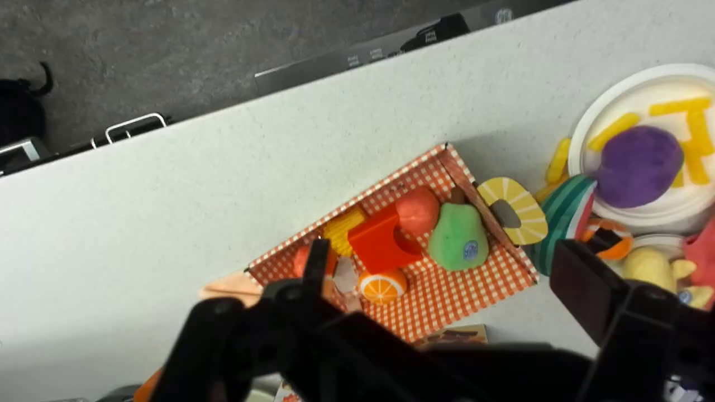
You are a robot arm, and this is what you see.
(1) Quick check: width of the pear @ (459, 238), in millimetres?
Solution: ~62 millimetres
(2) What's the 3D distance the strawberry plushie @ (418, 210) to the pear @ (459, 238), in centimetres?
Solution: ~5.3 centimetres
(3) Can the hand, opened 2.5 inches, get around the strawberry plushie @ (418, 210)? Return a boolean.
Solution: True
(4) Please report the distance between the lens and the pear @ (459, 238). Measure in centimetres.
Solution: ~44.4 centimetres
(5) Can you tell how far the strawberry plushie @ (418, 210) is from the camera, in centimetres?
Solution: ~44.9 centimetres
